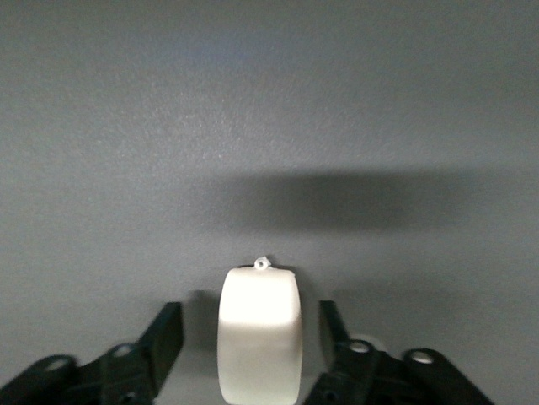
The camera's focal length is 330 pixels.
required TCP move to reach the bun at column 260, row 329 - right 0.6 cm, up 1.4 cm, back 2.9 cm
